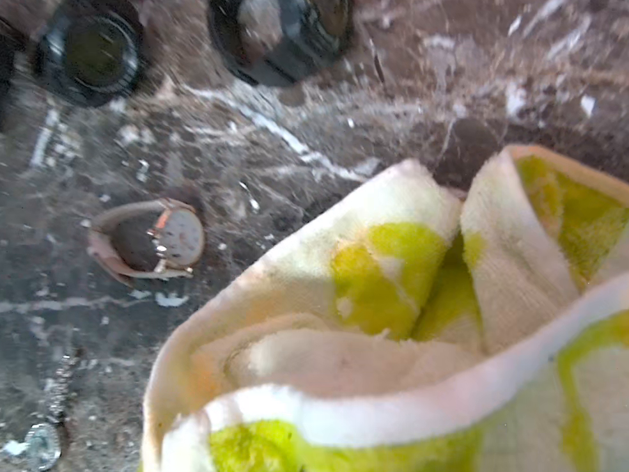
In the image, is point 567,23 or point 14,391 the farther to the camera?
point 14,391

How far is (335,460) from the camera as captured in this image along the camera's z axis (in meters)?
0.085

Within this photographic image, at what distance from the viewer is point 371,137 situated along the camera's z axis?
0.220 meters

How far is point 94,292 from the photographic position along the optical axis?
0.881ft

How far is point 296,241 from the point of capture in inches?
7.01

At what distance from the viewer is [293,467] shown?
3.76 inches

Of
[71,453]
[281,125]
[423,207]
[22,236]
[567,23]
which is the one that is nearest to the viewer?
[423,207]

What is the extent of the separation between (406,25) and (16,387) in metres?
0.311

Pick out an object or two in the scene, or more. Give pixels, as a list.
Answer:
- pinkish strap (151, 242)

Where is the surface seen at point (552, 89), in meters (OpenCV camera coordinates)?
(0.110, -0.063, 0.194)

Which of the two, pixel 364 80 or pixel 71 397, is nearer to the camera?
pixel 364 80

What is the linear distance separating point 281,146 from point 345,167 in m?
0.039

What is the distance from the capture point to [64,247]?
0.280 metres

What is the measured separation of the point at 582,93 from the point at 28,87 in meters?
0.342

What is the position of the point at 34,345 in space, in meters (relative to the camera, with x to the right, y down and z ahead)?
(-0.178, 0.065, 0.280)

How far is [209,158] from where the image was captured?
0.823 feet

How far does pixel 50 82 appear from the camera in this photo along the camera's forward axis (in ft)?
0.798

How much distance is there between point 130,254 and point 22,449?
13.4 centimetres
